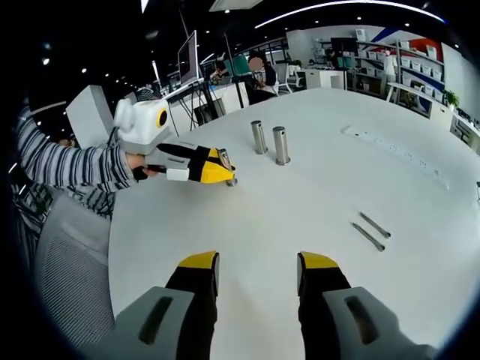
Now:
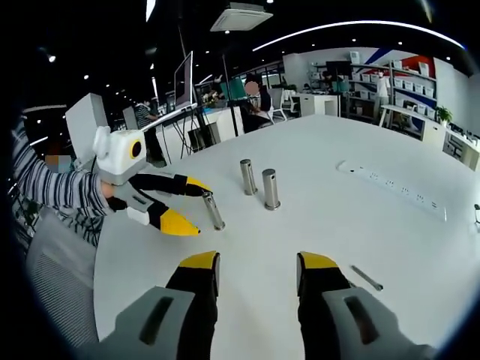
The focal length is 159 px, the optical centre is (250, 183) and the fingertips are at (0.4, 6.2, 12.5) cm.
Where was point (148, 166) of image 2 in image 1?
[171, 135]
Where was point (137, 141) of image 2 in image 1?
[163, 110]
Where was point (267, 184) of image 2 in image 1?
[277, 140]
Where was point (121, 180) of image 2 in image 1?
[149, 149]
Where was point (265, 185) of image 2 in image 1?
[276, 141]
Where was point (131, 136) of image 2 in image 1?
[157, 106]
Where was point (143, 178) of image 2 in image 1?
[166, 146]
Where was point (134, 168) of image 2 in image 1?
[159, 137]
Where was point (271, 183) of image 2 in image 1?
[282, 139]
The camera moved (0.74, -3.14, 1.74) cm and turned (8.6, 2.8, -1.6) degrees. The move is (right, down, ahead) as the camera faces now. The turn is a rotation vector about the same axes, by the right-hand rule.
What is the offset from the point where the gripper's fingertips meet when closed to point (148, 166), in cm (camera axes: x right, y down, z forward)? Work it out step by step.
Match in image 1: (171, 135)
Lens distortion: too large to triangulate
Depth by eye ≈ 22.3 cm
Right of the camera ≈ -16.7 cm
Down from the camera ≈ -2.9 cm
Offset = (right, down, depth) - fingertips = (-16.7, -2.9, 22.3) - (0.4, 6.2, 12.5) = (-17.1, -9.1, 9.8) cm
Between the fingers? no
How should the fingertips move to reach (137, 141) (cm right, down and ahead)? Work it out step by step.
Match in image 1: (163, 110)
Lens distortion: too large to triangulate
Depth by eye ≈ 16.9 cm
Right of the camera ≈ -15.1 cm
Down from the camera ≈ -5.7 cm
Offset = (right, down, depth) - fingertips = (-15.1, -5.7, 16.9) - (0.4, 6.2, 12.5) = (-15.5, -11.9, 4.4) cm
Between the fingers? no
